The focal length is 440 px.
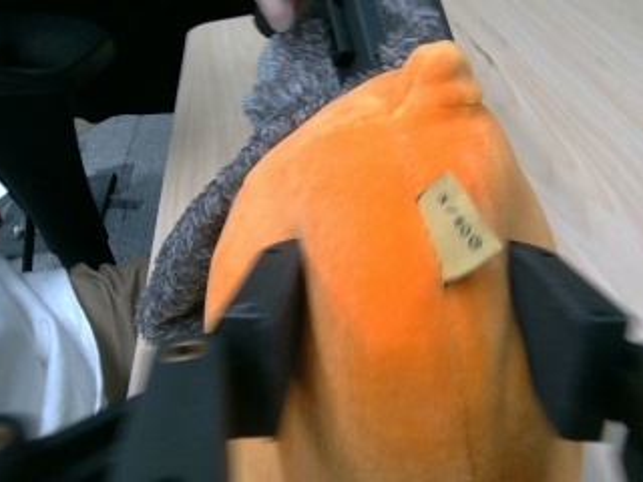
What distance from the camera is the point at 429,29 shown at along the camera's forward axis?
5.40 inches

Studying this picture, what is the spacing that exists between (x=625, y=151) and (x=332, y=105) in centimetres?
22.6

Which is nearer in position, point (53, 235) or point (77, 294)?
point (77, 294)

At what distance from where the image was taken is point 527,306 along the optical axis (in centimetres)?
8.1

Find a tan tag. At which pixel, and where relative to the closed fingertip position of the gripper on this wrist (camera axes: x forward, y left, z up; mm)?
(459, 225), offset (-27, -8, 9)

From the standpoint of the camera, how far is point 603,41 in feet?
1.150

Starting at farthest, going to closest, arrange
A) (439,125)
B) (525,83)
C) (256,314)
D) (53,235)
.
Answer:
(53,235)
(525,83)
(439,125)
(256,314)

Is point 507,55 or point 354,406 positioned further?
point 507,55

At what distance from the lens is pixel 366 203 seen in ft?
0.302

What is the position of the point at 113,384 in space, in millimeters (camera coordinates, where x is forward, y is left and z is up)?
(313, 142, -99)

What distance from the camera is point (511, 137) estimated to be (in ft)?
0.929

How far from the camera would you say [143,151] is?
1563 mm

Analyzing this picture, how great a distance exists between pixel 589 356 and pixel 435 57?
7.7cm

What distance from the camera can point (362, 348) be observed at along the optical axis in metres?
0.079

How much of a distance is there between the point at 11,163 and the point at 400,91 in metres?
0.450

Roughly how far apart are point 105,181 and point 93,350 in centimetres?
128.8

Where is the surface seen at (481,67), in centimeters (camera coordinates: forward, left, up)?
(34.8, -13.1, 14.3)

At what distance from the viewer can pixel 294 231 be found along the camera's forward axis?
0.318 feet

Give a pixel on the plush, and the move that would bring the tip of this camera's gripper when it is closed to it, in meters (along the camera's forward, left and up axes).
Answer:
(368,250), offset (-0.025, 0.010, 0.005)
